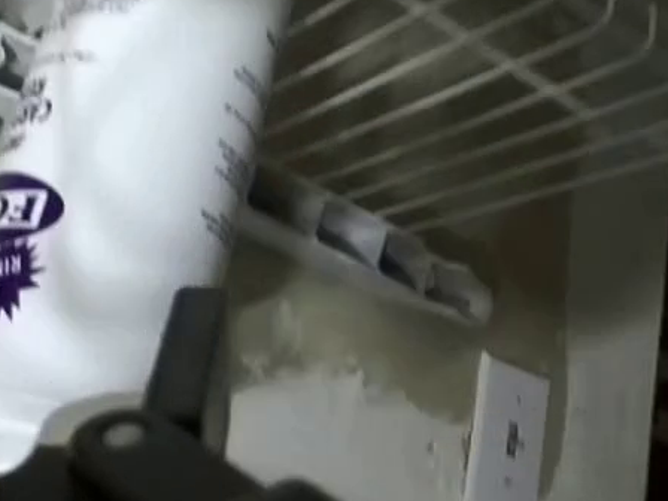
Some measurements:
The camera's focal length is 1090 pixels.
<question>The surface at x=510, y=373 is how far from the surface at x=128, y=136? Reply in plain English.</question>
<answer>51.9 cm or so.</answer>
<question>Say the depth of the surface at x=148, y=143. Reply in plain English.</question>
<answer>It's about 33.0 cm away.</answer>
<question>What's the depth to the surface at x=594, y=182? Reply in plain English.</question>
<answer>It's roughly 86.6 cm from the lens.</answer>
<question>If you stretched a string from the surface at x=594, y=182 straight to the surface at x=157, y=84, how long would it be? Reply in plain English.</question>
<answer>The distance is about 58.9 cm.</answer>
